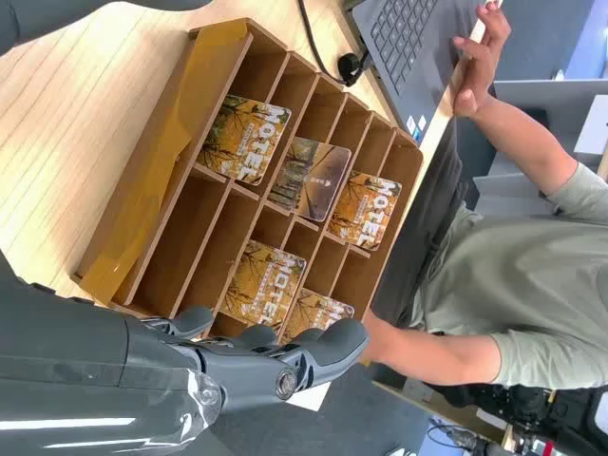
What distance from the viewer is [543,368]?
69.4 centimetres

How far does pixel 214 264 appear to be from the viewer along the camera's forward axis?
0.300 m

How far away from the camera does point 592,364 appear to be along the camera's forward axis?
699 mm

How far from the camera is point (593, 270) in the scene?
2.435 feet

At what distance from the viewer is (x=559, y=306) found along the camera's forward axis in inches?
29.43

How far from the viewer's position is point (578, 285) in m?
0.747
